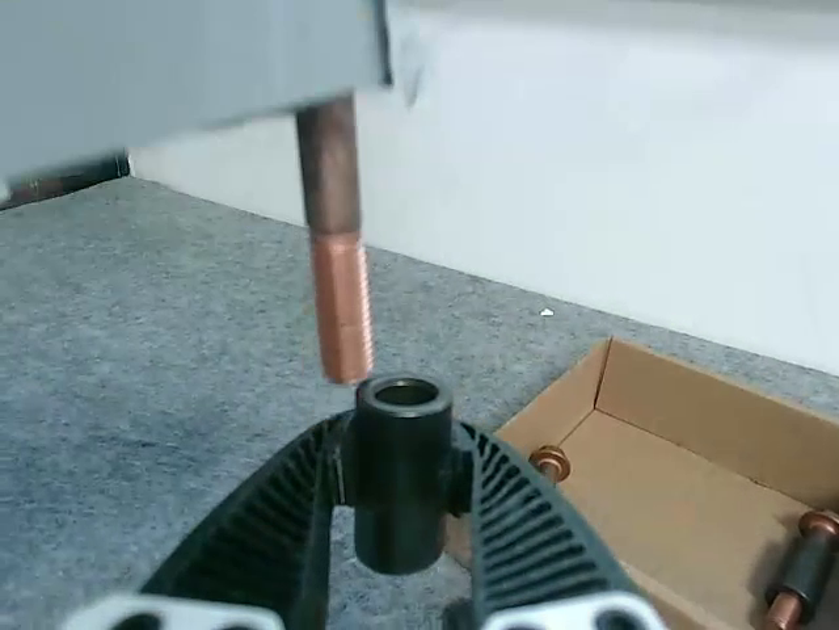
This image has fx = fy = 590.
(1) What is the true length of the black sleeve, not its size in pixels, in metres? Number only.
Solution: 0.039
(2) how wide the black sleeve is, in metres? Number only.
Solution: 0.022
